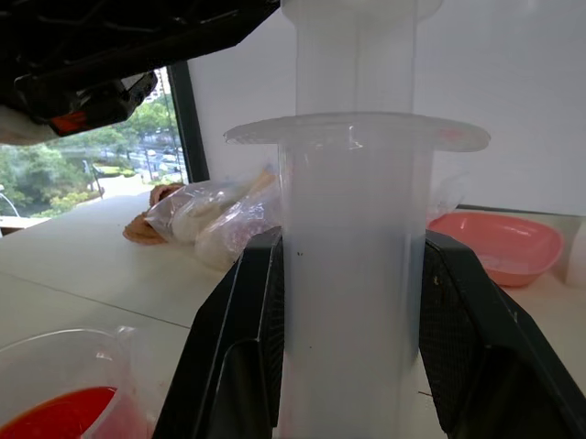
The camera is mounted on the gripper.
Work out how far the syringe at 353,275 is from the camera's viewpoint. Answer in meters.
It's roughly 0.080 m from the lens.
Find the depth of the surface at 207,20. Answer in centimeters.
Its depth is about 7.5 cm.
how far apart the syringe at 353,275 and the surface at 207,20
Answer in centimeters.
The distance is about 6.3 cm.
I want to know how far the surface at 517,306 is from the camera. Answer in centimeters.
About 6.3 cm.
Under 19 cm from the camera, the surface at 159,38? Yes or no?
yes
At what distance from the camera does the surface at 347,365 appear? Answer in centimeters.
8.5 cm.
